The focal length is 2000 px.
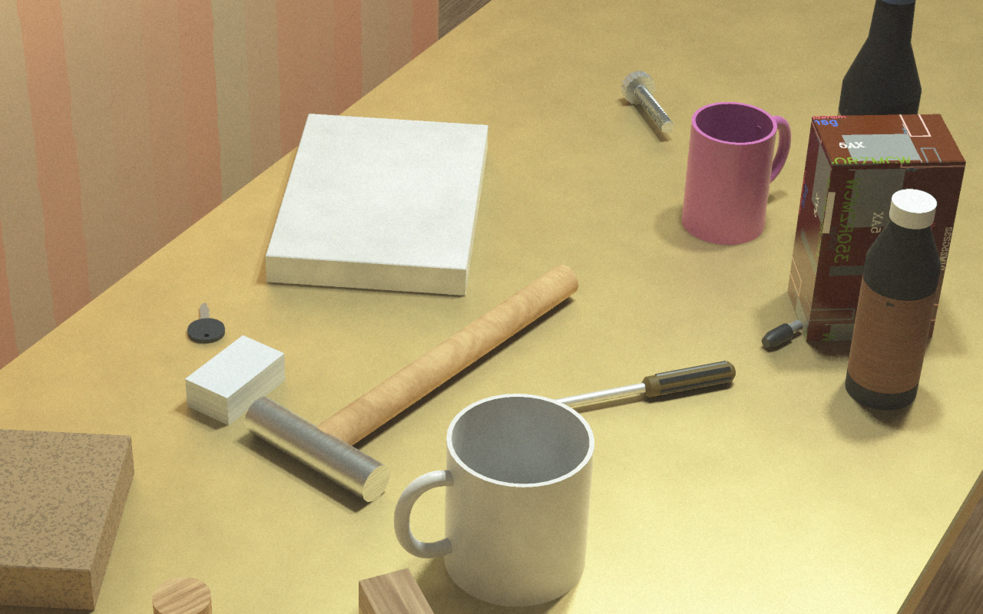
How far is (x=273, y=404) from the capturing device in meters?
1.367

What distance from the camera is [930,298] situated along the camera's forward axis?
1.377 m

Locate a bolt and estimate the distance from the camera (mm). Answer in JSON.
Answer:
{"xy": [643, 94], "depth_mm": 1750}

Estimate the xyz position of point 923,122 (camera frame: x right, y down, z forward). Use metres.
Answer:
(0.313, -0.134, 1.450)

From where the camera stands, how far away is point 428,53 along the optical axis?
184.1 cm

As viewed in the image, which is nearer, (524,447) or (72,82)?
(524,447)

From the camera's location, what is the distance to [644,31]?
1.890 meters

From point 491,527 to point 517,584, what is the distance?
0.153 feet

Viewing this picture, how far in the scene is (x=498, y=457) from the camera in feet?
4.237

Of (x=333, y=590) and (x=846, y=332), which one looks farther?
(x=846, y=332)

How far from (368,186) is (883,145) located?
1.370 feet

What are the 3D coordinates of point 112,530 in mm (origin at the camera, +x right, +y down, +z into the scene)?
(-242, 143, 1278)

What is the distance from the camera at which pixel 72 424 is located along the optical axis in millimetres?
1384

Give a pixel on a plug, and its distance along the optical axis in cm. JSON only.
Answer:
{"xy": [781, 334], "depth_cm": 147.7}

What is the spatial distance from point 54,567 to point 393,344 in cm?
34.4

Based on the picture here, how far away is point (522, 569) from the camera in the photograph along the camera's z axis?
1232 millimetres

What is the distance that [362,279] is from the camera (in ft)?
4.995

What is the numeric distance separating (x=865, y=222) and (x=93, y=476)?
56.8 cm

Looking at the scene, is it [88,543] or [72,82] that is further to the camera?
[72,82]
